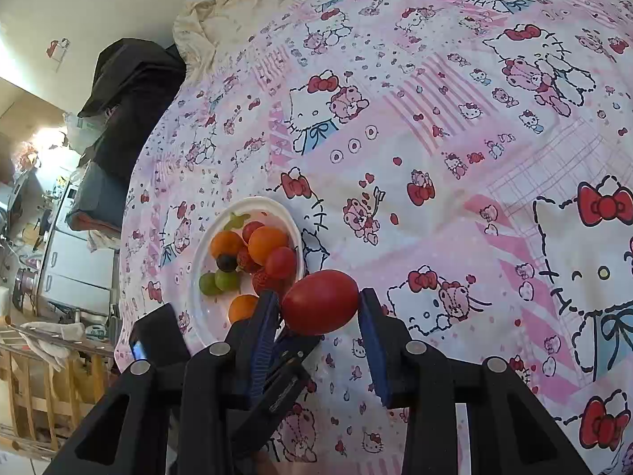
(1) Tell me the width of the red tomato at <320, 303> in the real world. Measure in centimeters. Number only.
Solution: 3.6
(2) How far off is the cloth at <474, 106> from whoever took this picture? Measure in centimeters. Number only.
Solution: 19.8
